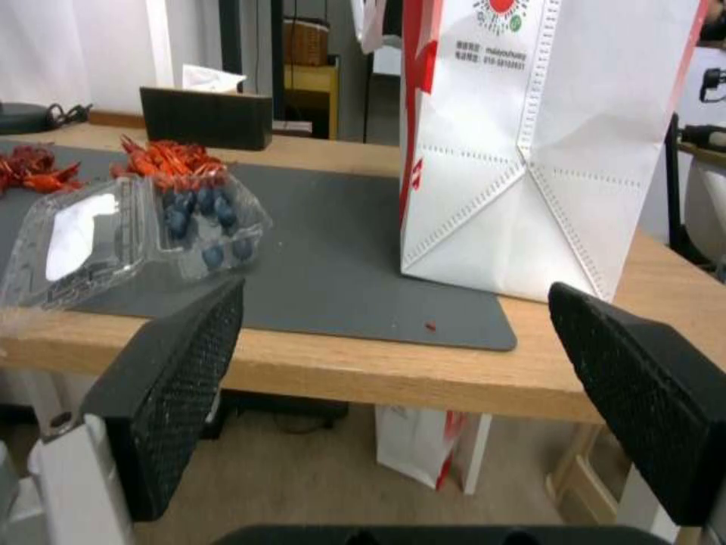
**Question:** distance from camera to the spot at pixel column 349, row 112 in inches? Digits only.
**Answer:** 105.6

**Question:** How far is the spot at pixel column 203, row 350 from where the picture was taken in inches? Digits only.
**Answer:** 3.5

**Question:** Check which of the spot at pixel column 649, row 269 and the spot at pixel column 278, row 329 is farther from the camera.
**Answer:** spot at pixel column 649, row 269

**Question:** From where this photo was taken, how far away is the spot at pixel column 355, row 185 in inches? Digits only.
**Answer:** 23.7

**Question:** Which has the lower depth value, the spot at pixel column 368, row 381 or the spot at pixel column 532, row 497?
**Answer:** spot at pixel column 368, row 381

